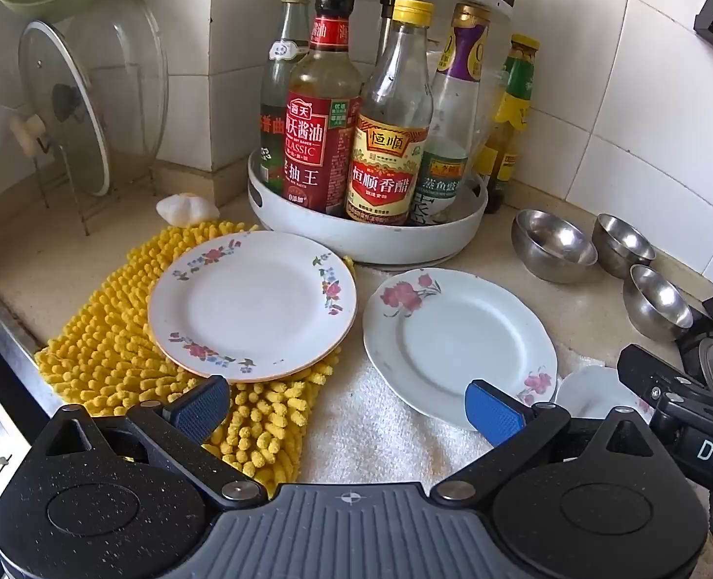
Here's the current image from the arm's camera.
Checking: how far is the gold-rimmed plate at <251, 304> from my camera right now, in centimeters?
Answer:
29.1 centimeters or so.
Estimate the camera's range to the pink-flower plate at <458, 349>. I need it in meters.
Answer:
It's roughly 0.295 meters from the lens.
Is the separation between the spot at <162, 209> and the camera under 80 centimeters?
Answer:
yes
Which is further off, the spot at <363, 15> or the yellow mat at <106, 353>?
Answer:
The spot at <363, 15> is further.
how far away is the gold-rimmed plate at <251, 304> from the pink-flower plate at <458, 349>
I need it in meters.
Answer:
Straight line: 0.176 meters.
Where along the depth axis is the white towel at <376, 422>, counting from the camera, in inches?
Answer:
9.4 inches or so.
